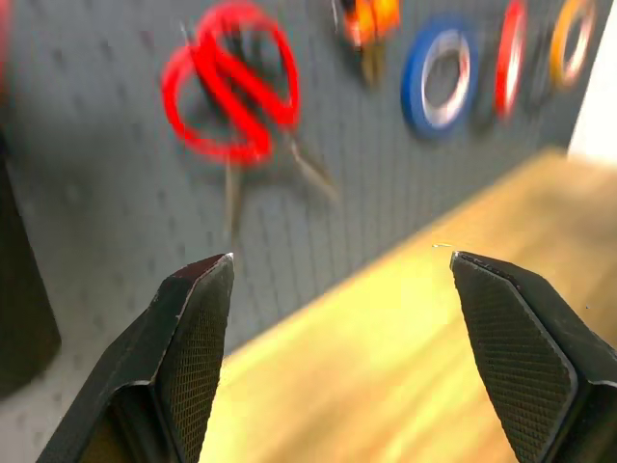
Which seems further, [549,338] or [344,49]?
[344,49]

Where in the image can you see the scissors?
[231,97]

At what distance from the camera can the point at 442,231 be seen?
50.6 centimetres

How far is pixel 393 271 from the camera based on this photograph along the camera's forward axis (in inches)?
17.92

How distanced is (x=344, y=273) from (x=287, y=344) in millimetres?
113

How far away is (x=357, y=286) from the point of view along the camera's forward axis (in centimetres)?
44.4

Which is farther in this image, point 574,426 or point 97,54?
point 97,54

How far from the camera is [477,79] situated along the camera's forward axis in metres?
0.45

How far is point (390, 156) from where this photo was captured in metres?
0.42

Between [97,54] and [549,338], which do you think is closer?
[549,338]

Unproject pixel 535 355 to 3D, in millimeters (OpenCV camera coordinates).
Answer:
(41, 22, 68)

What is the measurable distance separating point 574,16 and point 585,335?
619mm

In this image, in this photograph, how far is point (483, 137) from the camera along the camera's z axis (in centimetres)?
51.7

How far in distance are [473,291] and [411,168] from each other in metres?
0.37

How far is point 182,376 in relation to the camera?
68 mm

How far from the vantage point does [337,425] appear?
311mm

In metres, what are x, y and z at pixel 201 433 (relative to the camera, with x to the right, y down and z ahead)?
(-0.022, 0.042, 0.078)

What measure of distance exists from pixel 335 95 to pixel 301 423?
28.3cm
